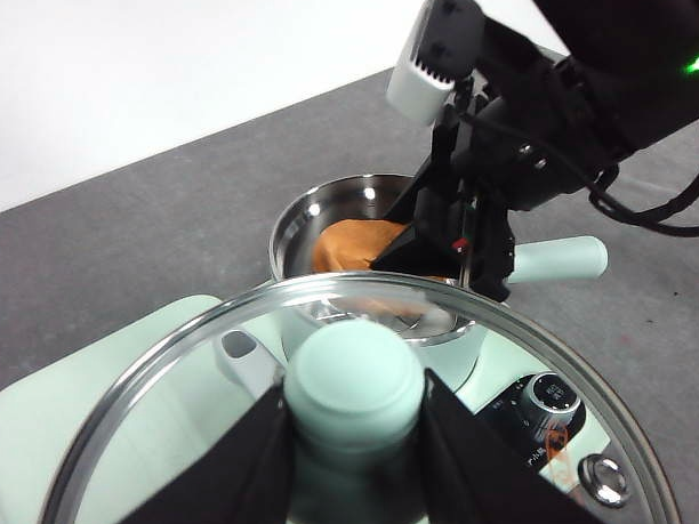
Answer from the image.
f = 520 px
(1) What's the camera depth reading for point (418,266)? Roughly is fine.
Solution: Seen from the camera, point (418,266) lies at a depth of 32 cm.
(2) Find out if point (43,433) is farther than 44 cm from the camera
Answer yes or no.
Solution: No
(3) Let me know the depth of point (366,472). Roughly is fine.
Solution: Point (366,472) sits 10 cm from the camera.
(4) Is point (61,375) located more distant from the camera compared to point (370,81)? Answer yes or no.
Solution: No
